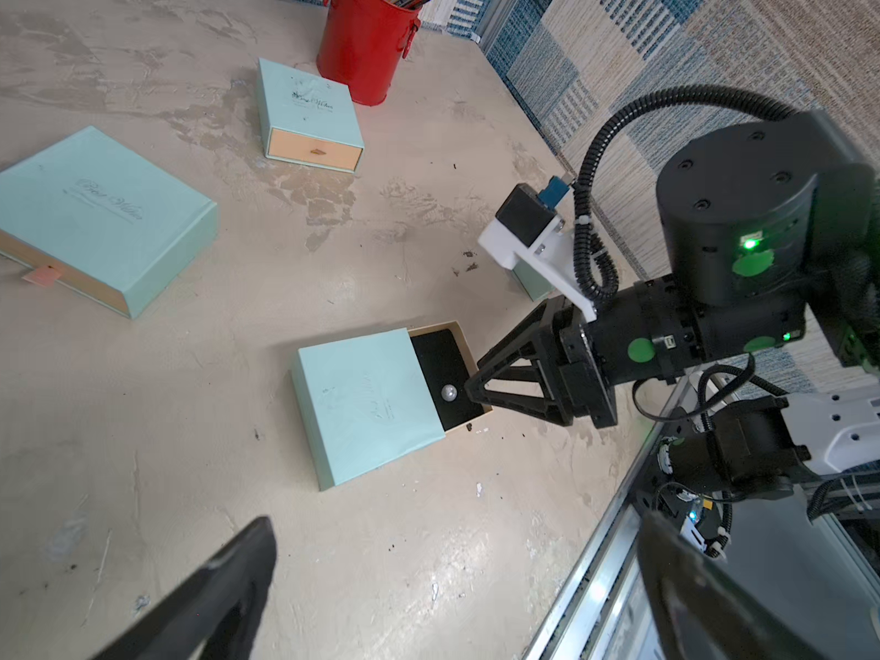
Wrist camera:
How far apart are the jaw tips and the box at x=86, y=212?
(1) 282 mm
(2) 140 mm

(1) 282 mm

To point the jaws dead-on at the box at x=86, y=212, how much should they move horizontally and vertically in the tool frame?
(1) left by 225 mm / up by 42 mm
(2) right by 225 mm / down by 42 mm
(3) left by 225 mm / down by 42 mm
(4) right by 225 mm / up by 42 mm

(1) left by 225 mm / up by 42 mm

